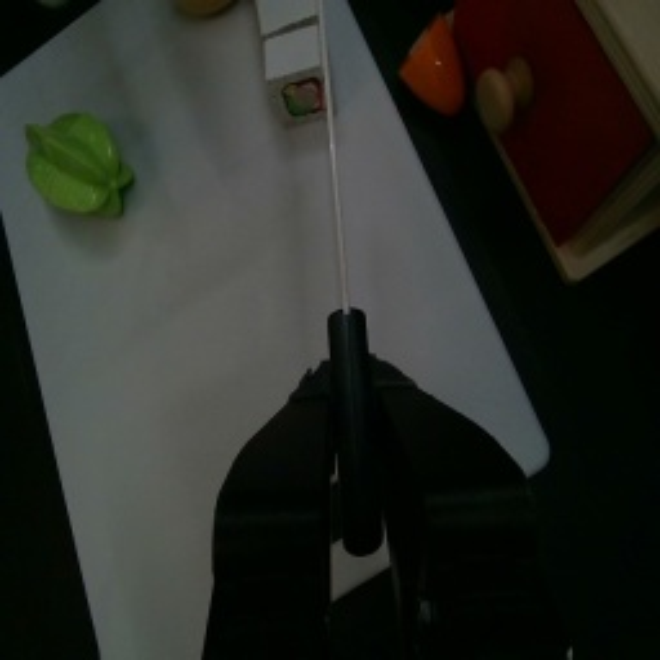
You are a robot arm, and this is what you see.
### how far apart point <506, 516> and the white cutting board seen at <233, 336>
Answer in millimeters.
199 millimeters.

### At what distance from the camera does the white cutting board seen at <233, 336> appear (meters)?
0.247 meters.

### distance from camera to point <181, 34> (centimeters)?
28.1 centimeters.

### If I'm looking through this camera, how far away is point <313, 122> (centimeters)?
26.0 centimeters.

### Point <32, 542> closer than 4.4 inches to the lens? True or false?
False.

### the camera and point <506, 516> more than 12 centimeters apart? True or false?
False.

